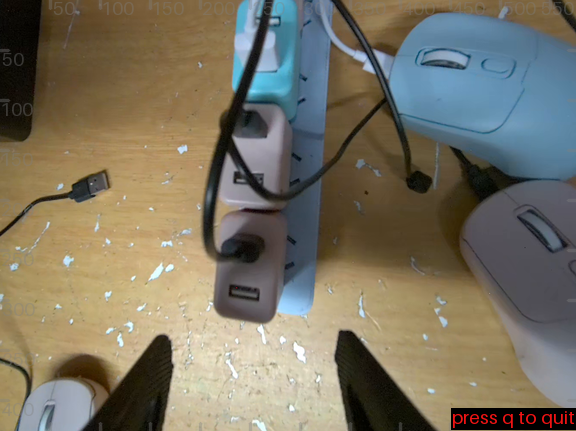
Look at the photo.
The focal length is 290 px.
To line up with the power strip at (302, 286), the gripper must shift right.
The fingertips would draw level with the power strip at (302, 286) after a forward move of 5.1 centimetres.
